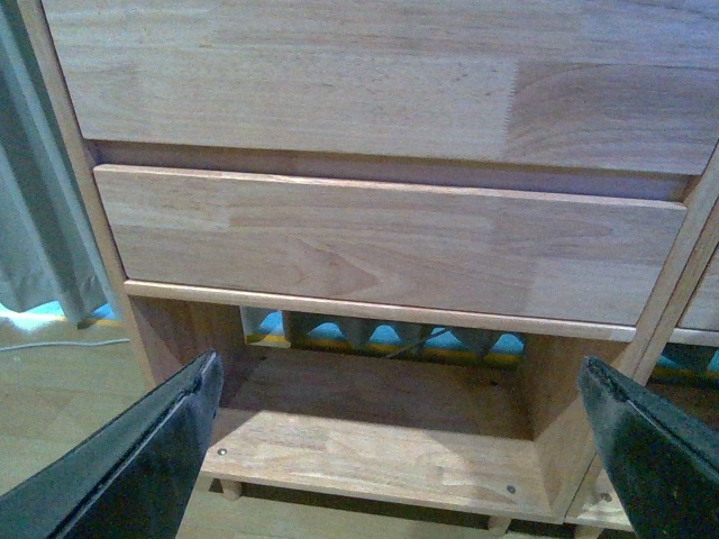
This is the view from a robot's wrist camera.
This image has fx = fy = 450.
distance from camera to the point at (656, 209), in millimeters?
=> Approximately 378 mm.
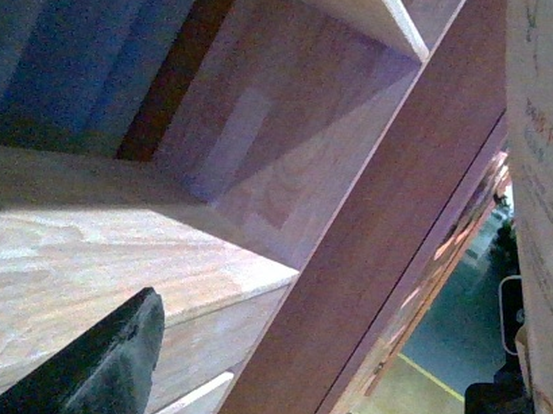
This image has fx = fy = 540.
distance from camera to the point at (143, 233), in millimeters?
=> Approximately 596 mm.
